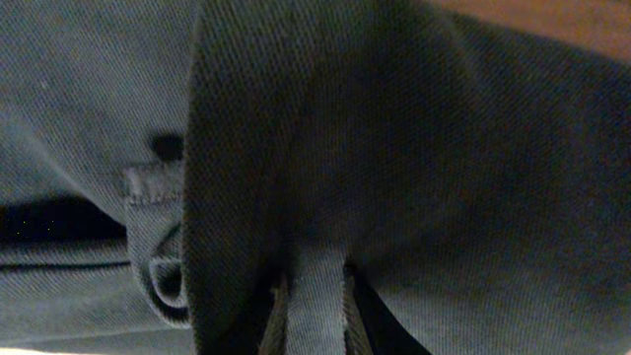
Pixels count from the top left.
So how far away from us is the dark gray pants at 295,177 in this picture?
0.092 m.
